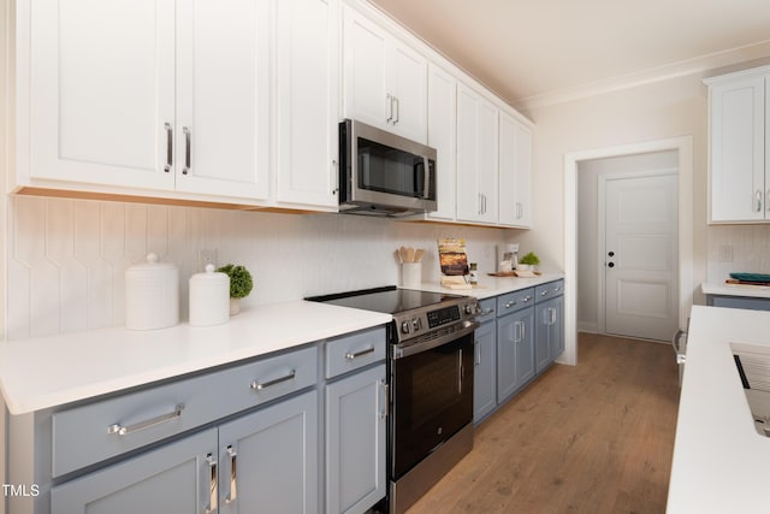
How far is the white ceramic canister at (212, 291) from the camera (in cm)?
148.3
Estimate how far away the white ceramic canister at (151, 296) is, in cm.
140.0
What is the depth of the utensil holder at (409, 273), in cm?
278.5
